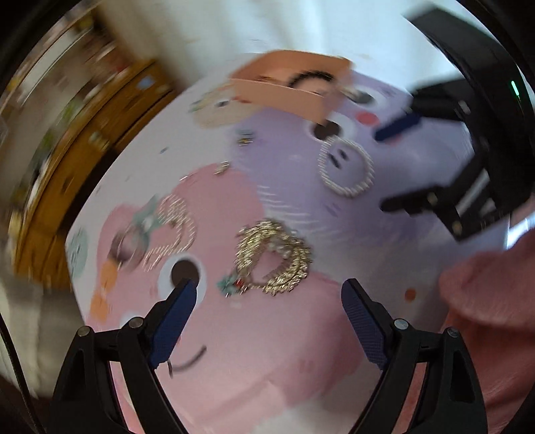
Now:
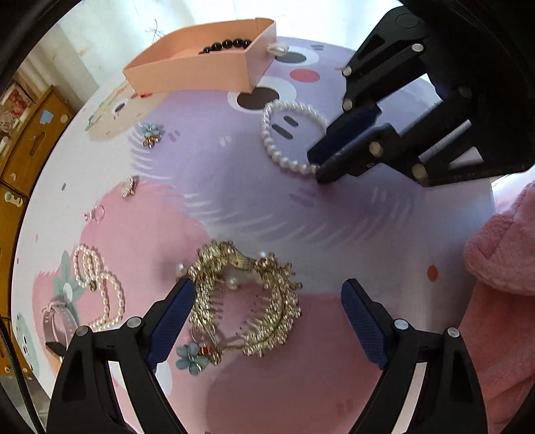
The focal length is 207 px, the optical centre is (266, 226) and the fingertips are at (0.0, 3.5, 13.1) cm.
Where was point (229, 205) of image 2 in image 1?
[284, 200]
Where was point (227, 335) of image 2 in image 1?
[256, 277]
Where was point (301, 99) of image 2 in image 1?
[357, 140]
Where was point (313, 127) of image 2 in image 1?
[358, 164]
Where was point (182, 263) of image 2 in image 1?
[244, 226]
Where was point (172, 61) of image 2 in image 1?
[271, 85]
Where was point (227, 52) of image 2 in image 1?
[310, 92]
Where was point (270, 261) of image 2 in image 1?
[301, 242]
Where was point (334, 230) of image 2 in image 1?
[344, 236]
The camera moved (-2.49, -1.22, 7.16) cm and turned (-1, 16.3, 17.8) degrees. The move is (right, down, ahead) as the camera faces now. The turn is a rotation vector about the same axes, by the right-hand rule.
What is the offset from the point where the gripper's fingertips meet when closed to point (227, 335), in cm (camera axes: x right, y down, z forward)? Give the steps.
Match in image 1: (256, 277)
Lens distortion: too large to triangulate
Depth ≈ 11.2 cm
Right of the camera ≈ -2.4 cm
Down from the camera ≈ 6.7 cm
From the fingertips = (right, down, depth) - fingertips = (-2.4, 6.7, 11.2) - (0.0, 3.5, 13.1) = (-2.4, 3.2, -1.9) cm
Is that point where the fingertips would close? no
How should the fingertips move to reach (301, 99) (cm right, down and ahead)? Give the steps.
Match in image 1: (357, 140)
Lens distortion: too large to triangulate
Depth ≈ 16.5 cm
Right of the camera ≈ 3.2 cm
Down from the camera ≈ -11.8 cm
From the fingertips = (right, down, depth) - fingertips = (3.2, -11.8, 16.5) - (0.0, 3.5, 13.1) = (3.2, -15.3, 3.4) cm
Is that point where the fingertips would close? no
